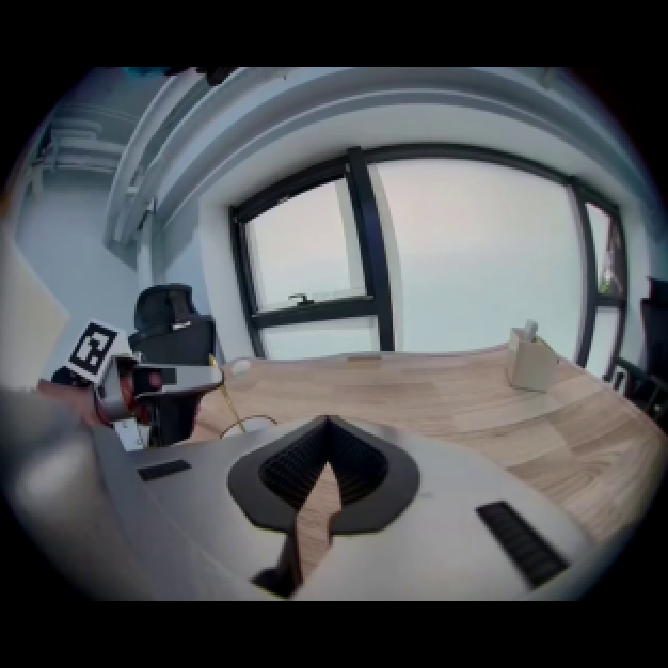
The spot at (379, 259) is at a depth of 667 mm.
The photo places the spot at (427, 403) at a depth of 265 mm.
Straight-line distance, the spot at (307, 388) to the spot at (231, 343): 727 mm.
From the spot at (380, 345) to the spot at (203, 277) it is 1046 mm.
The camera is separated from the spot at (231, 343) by 860 mm.
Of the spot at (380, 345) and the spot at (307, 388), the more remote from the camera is the spot at (380, 345).
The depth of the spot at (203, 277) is 706 mm.
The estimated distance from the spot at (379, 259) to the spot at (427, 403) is 629 mm.
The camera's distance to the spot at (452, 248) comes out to 622 mm.
